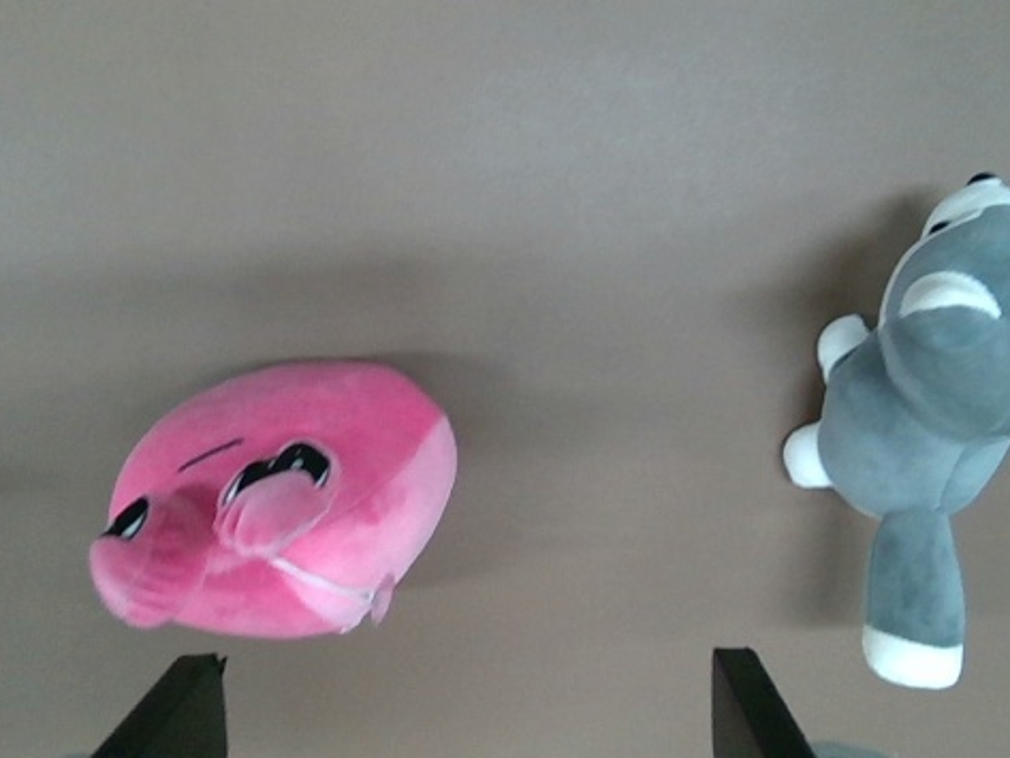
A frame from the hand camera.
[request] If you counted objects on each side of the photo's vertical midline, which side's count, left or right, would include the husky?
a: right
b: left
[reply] a: right
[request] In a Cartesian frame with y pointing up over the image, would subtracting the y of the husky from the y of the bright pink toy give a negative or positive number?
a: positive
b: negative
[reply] b: negative
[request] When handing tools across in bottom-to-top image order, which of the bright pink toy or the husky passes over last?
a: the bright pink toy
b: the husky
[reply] b: the husky
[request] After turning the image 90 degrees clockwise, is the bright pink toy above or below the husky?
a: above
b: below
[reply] a: above
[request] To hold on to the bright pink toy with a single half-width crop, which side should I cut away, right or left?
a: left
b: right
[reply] b: right
